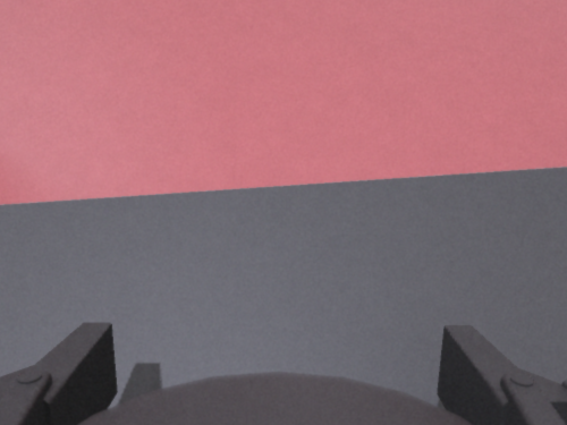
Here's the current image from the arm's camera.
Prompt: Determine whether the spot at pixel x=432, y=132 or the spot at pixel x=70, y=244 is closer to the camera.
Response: The spot at pixel x=70, y=244

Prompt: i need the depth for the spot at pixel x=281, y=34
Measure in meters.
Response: 1.70 metres

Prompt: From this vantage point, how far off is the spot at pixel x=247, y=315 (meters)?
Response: 0.17 metres

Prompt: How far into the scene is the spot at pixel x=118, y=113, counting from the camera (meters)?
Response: 1.47 metres

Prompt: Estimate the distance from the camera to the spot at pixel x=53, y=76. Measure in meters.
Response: 1.59 metres

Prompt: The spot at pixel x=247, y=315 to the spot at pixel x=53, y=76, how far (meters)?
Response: 1.68 metres

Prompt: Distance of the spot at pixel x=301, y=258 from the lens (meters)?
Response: 0.18 metres

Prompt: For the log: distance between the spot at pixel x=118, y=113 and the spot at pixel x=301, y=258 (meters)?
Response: 1.43 metres

